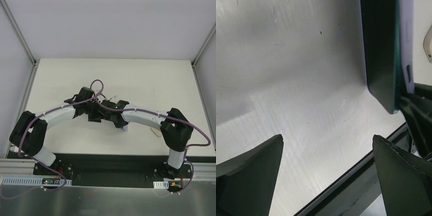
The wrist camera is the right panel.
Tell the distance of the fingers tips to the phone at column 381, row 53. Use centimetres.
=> 9.6 centimeters
